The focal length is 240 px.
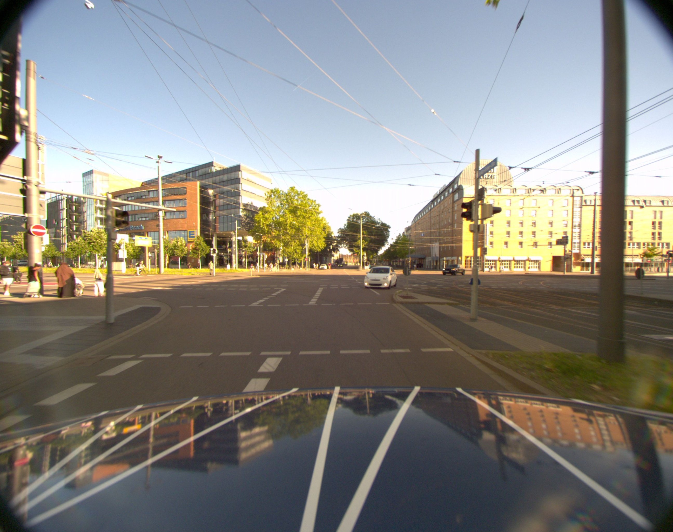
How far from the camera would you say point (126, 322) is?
7248 millimetres

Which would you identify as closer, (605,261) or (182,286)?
(605,261)

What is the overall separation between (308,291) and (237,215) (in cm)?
5410

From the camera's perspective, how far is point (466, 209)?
6.65 m

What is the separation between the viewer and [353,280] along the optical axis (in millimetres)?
22953

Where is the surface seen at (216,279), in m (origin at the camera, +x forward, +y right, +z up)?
(23.19, -11.87, -1.06)

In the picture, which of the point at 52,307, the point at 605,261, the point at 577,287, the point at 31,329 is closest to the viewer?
the point at 605,261

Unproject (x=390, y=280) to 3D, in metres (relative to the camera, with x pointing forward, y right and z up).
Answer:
(15.27, 3.40, -0.79)

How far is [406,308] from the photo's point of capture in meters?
8.36

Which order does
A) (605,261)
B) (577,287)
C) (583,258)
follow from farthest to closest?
(583,258), (577,287), (605,261)

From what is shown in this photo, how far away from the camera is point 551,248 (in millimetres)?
61969

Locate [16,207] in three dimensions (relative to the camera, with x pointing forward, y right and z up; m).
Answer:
(11.45, -15.58, 2.96)

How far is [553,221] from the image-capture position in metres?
61.8

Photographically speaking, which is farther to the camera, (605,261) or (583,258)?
(583,258)

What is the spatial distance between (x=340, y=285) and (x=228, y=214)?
55.1 meters

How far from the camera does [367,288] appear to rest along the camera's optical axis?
15.2 metres

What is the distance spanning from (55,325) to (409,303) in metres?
11.0

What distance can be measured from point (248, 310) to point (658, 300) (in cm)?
1753

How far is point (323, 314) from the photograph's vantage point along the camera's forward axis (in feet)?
26.2

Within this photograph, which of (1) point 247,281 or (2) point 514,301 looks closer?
(2) point 514,301

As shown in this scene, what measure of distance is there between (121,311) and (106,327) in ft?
9.86

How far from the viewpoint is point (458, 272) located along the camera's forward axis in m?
35.4

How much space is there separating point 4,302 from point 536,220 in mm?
85144
